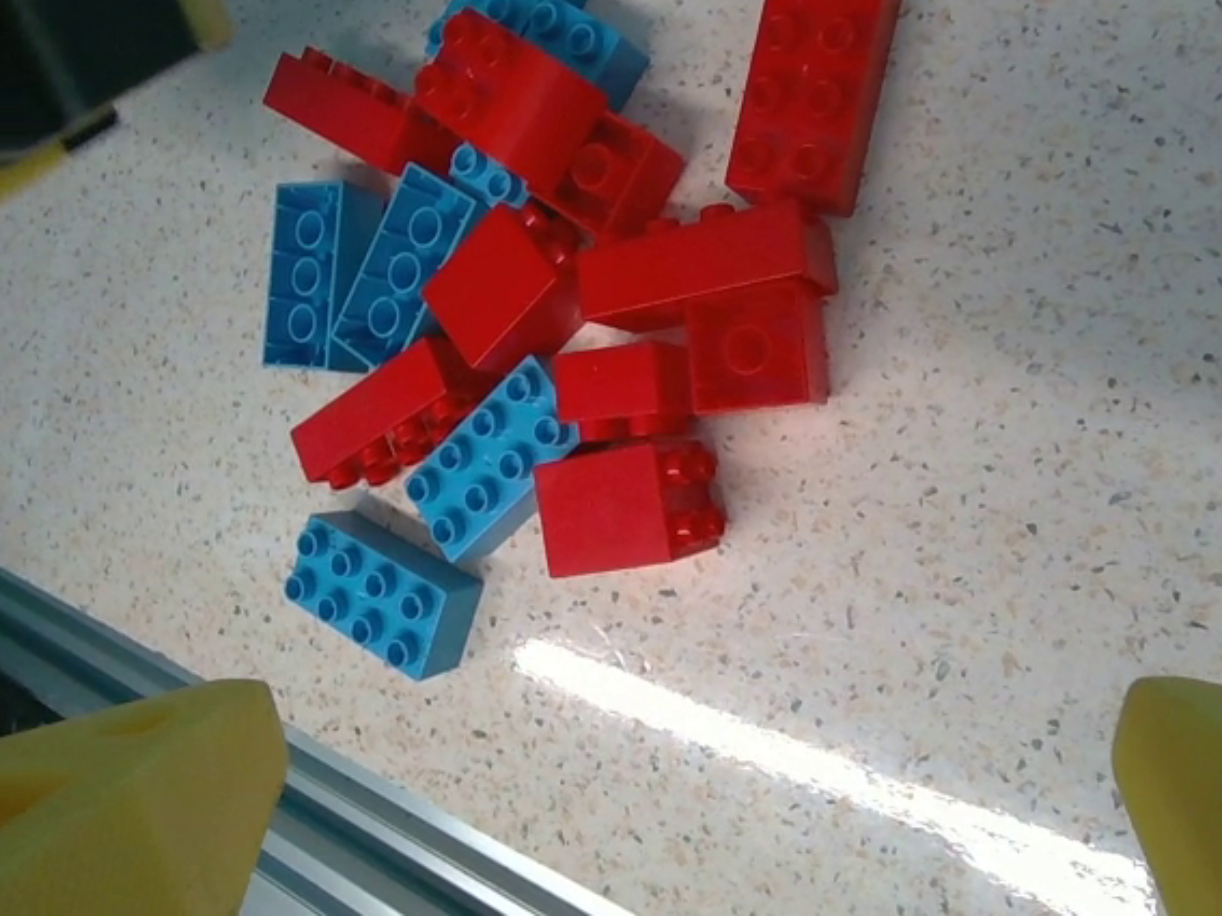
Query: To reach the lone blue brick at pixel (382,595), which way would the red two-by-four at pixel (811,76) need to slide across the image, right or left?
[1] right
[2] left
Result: [2]
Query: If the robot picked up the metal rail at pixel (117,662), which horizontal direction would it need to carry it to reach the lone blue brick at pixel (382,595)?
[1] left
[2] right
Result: [2]
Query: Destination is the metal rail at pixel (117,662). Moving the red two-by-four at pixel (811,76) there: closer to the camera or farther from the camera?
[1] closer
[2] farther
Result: [2]
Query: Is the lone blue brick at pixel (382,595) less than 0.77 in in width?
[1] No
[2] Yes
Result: [1]
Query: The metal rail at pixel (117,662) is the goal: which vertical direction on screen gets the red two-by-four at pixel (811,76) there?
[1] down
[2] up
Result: [1]
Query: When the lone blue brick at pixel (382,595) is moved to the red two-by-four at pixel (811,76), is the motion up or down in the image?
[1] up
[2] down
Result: [1]
